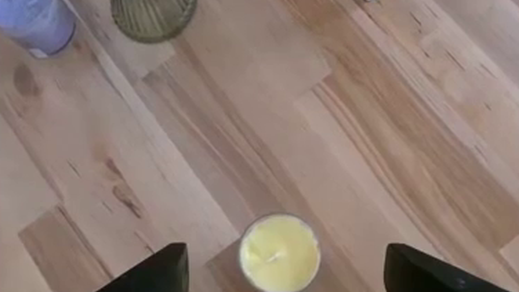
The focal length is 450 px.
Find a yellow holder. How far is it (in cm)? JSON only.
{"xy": [280, 255], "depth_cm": 27.6}
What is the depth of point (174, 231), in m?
0.320
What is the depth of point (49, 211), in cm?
33.1
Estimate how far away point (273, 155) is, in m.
0.325
